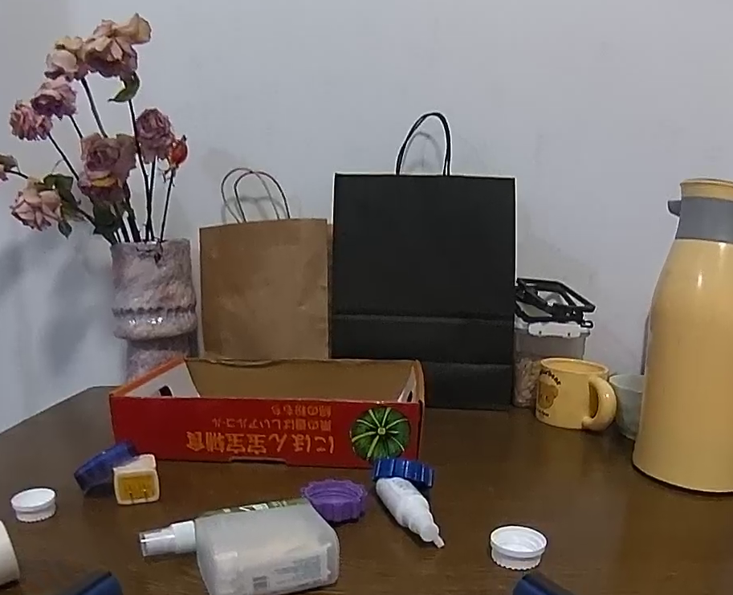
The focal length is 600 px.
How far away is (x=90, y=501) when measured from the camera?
1.563 ft

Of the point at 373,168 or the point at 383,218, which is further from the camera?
the point at 373,168

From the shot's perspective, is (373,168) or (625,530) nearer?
(625,530)

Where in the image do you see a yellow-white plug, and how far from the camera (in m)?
(136,482), 0.473 m

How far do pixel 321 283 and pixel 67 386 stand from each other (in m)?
0.524

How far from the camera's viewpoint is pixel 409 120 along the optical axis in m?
0.918

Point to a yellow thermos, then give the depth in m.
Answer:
(708,348), 0.511 m

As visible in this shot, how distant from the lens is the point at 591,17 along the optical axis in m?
0.879

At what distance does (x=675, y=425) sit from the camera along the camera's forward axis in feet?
1.749

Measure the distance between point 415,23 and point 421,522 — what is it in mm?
786

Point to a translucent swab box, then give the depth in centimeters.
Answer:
(266, 554), 33.5 centimeters

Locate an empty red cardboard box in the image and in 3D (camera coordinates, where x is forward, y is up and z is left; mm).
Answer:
(266, 424), at (577, -125, 99)

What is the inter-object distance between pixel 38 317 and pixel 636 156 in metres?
1.077

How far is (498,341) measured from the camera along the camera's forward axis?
0.814 m

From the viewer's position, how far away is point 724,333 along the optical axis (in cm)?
50.3

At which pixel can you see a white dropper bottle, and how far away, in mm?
(407, 510), 434 mm

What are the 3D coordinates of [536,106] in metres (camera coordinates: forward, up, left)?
(0.901, 0.316, -0.271)

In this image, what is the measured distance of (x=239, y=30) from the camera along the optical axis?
3.026 ft

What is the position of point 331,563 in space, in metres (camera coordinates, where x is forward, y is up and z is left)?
(0.349, -0.166, 0.021)

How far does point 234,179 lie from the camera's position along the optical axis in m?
0.943

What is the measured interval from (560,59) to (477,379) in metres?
0.543

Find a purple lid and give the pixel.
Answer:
[335, 500]
